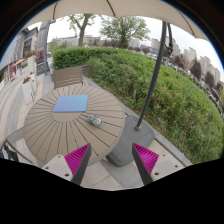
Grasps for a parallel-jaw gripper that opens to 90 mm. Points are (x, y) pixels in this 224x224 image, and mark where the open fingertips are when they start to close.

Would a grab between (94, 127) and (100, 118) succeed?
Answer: Yes

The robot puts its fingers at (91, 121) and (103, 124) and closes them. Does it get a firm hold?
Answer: No

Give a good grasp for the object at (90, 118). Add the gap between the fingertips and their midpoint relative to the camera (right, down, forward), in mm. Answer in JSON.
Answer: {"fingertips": [[88, 123], [103, 120]], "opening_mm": 89, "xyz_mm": [-93, 62, 508]}

